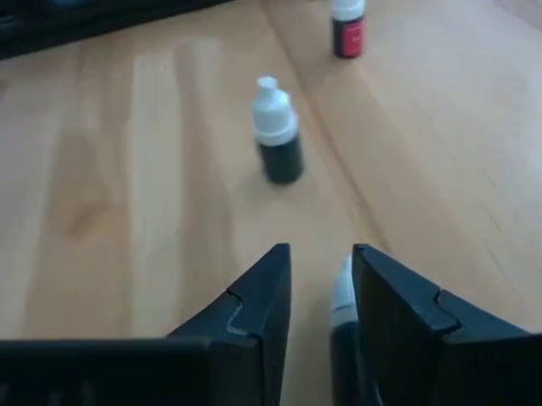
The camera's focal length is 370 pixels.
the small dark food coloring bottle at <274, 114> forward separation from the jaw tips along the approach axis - 4.8 centimeters
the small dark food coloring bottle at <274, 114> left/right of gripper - left
